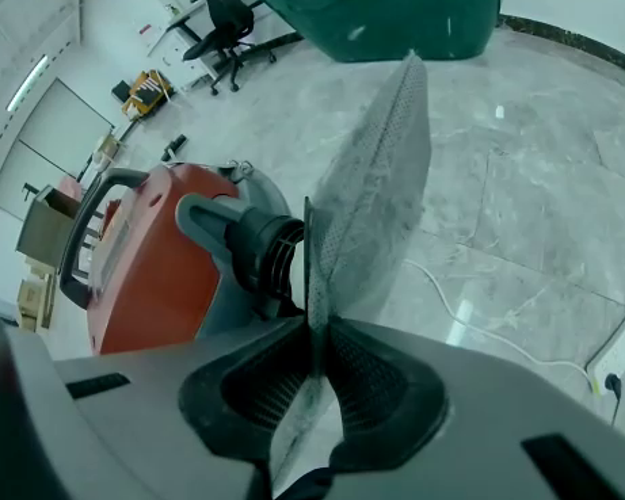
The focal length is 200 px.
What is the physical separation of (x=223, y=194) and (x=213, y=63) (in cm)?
238.6

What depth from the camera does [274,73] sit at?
43.28 inches

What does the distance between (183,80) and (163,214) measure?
2.88m

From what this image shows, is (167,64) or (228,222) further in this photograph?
(167,64)

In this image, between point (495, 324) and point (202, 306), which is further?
point (495, 324)

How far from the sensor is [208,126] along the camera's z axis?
3.932ft

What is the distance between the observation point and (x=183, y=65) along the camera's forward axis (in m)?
1.42

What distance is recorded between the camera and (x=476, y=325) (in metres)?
0.36

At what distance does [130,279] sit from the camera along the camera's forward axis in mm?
107

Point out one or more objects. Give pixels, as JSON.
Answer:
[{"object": "bag", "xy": [376, 186]}]

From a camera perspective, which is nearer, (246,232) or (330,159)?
(246,232)

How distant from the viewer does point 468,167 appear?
446mm

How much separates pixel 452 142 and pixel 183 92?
129.94 inches

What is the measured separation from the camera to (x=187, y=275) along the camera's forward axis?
0.13 metres

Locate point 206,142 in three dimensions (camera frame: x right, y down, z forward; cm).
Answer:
(-67.8, -65.8, 109.9)

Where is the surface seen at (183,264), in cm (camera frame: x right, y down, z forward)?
(-8.8, 1.2, 12.8)

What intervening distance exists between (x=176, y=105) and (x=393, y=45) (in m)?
2.81

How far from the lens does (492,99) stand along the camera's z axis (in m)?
0.45
